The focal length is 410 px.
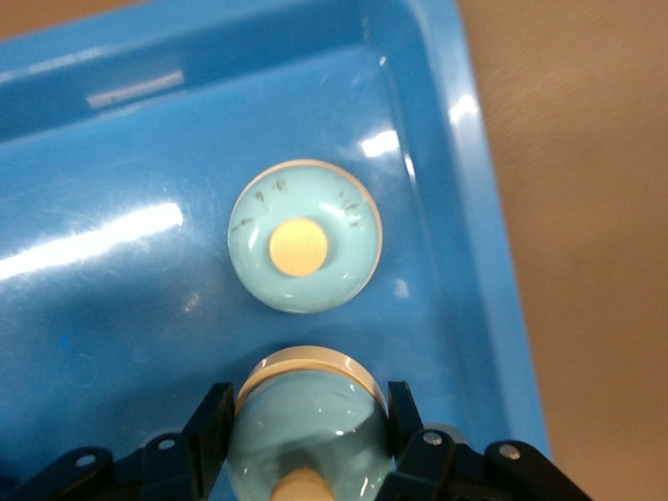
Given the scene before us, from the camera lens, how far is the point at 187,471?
97 mm

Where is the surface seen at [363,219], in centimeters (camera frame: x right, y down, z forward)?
(1.0, -1.2, 14.7)

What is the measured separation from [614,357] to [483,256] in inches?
3.88

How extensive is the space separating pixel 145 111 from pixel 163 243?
0.058 m

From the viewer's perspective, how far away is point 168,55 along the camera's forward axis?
151 millimetres

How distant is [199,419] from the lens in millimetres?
128

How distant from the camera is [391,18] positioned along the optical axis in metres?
0.150

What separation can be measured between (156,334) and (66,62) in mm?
115

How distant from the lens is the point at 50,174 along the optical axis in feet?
0.578

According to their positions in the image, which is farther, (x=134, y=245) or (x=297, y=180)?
(x=134, y=245)

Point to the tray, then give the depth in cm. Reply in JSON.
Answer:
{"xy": [104, 313], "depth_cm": 18.4}

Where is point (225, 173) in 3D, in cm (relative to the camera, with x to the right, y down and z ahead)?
(-4.8, -3.4, 17.6)

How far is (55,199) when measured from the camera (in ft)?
0.582

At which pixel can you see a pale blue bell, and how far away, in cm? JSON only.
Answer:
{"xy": [307, 422], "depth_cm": 12.5}

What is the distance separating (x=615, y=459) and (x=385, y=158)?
18.5cm

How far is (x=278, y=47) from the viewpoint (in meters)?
0.160

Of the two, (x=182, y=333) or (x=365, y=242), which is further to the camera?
(x=182, y=333)

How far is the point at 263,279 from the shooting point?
0.145 m

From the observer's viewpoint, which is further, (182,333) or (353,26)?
(182,333)
